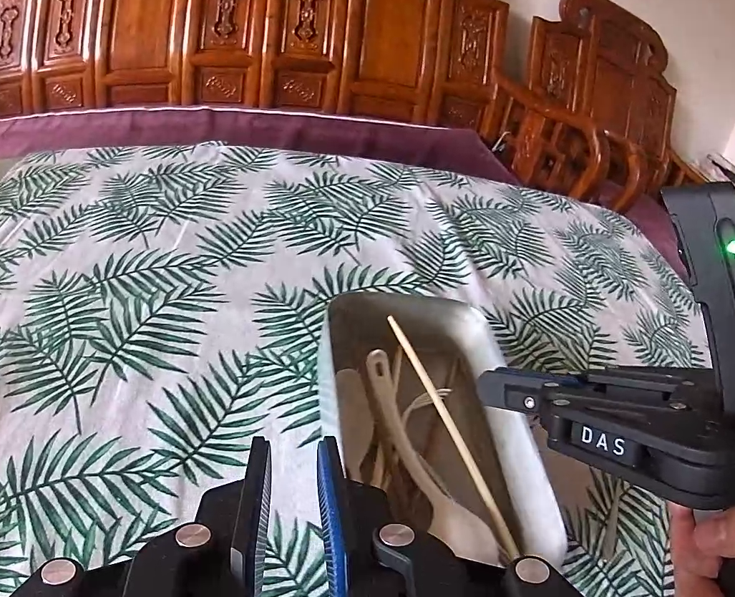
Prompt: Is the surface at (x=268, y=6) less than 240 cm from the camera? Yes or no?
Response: Yes

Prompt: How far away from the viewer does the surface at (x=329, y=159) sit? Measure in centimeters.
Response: Close to 62 cm.

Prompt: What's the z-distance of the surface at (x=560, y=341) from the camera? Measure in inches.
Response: I'd estimate 16 in.

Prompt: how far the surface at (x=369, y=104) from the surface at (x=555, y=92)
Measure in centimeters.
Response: Best guess: 63 cm.

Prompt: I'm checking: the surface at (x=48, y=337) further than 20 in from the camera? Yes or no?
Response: No

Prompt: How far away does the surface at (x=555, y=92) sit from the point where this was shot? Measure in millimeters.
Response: The surface at (x=555, y=92) sits about 1250 mm away.

